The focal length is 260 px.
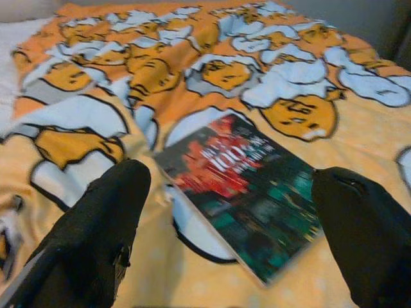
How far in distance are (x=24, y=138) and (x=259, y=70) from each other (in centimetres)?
43.2

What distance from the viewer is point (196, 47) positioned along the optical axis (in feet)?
2.011

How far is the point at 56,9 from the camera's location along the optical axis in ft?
3.158

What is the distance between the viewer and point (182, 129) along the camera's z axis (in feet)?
1.266

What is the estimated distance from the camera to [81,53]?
613mm

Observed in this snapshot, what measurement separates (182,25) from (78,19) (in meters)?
0.366

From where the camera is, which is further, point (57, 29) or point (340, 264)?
point (57, 29)

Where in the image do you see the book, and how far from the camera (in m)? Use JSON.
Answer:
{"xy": [247, 189], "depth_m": 0.296}

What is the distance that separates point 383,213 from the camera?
0.067m

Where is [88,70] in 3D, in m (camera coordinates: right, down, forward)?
(-0.237, -0.172, 0.519)

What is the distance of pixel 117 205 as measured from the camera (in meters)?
0.074

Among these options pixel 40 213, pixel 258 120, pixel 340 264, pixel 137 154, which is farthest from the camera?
pixel 258 120

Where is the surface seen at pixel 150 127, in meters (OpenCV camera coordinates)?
(-0.087, -0.043, 0.394)

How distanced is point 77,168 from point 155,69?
284 mm

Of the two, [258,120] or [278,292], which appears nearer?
[278,292]

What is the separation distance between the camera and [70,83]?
447mm

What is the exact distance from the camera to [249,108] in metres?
0.425

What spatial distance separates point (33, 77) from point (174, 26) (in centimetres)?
46.2
